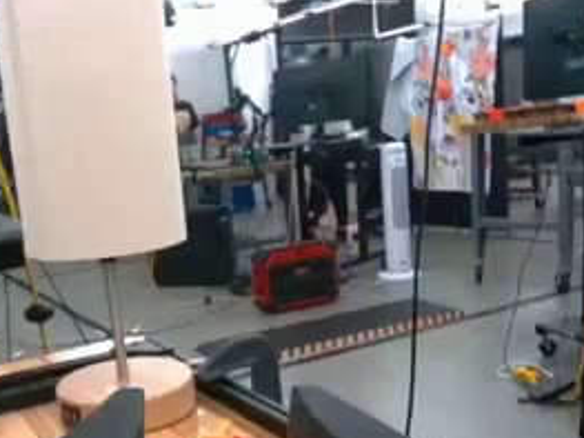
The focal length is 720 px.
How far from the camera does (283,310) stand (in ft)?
14.146

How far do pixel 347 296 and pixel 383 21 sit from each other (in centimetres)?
227.1

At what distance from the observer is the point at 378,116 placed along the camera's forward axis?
4.771 metres

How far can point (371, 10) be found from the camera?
5.636 metres

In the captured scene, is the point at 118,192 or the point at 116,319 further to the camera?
the point at 116,319

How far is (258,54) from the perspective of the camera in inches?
217.59

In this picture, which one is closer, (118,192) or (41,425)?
(118,192)

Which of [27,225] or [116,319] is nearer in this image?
[27,225]

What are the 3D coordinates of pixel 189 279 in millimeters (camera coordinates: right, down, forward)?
(-719, 418, 4954)

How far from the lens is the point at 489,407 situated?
275.5 cm

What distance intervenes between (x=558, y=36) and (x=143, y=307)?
2.750 m

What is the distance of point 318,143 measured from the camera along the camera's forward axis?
15.546 ft

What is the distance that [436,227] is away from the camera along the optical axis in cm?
573.9

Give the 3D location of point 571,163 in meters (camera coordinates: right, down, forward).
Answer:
(1.212, -0.232, 3.504)

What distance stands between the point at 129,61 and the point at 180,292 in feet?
14.025

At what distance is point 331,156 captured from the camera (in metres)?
4.808

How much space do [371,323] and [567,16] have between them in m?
1.824

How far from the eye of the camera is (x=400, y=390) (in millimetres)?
2981

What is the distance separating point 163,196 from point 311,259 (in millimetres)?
3775

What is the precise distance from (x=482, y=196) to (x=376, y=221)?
0.824 m

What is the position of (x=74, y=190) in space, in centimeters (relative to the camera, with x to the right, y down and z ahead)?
(-18.5, -2.5, 59.5)
